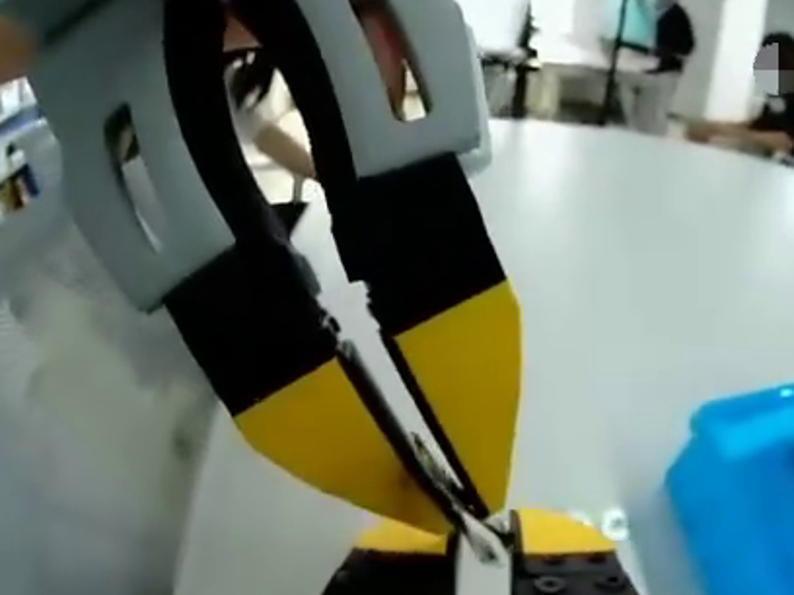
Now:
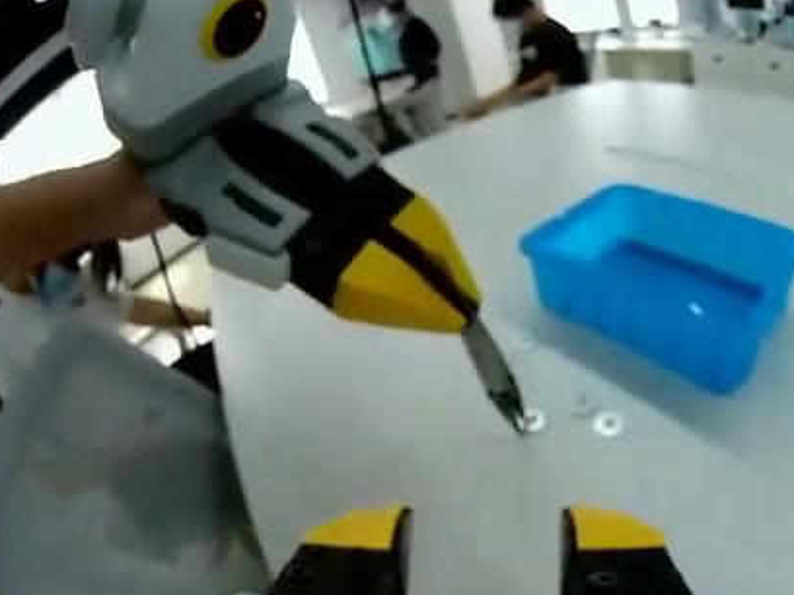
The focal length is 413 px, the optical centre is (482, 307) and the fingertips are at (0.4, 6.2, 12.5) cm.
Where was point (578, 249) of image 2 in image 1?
[742, 443]
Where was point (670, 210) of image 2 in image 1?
out of view
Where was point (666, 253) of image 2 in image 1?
out of view
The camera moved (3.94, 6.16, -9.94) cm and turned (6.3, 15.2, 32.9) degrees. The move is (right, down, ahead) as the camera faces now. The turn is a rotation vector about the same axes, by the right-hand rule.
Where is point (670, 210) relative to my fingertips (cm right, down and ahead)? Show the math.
In image 1: out of view, so can't triangulate
Depth by eye ≈ 28.4 cm
Right of the camera ≈ 14.3 cm
Down from the camera ≈ -7.3 cm
Offset = (right, down, depth) − fingertips = (14.3, -7.3, 28.4) − (0.4, 6.2, 12.5) = (13.9, -13.5, 15.9) cm
Would closing now pinch that exact spot? no
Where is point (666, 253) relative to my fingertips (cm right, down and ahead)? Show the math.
In image 1: out of view, so can't triangulate
Depth by eye ≈ 30.3 cm
Right of the camera ≈ 14.6 cm
Down from the camera ≈ -4.3 cm
Offset = (right, down, depth) − fingertips = (14.6, -4.3, 30.3) − (0.4, 6.2, 12.5) = (14.2, -10.5, 17.8) cm
Would closing now pinch that exact spot? no
